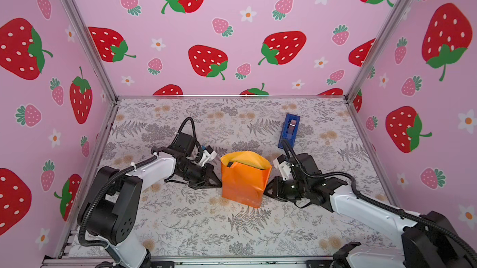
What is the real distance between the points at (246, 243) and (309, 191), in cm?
30.2
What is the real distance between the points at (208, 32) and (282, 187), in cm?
66.6
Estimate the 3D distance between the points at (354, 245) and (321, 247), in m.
0.159
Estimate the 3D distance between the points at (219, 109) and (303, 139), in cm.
40.7
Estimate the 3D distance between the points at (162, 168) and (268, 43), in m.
0.722
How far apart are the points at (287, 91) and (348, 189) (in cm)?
74.9
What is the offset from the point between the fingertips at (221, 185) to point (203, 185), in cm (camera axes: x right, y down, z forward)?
-5.8, -1.6, -6.3
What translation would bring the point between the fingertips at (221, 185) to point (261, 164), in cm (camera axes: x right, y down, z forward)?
13.4, -7.7, -3.7
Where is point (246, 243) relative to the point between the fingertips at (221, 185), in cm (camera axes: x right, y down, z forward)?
8.2, 17.8, -4.6
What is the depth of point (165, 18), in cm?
96.3
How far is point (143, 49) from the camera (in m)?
1.076
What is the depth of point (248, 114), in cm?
117.8
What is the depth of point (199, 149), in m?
0.855
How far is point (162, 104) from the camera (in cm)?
121.4
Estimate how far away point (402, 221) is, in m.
0.471
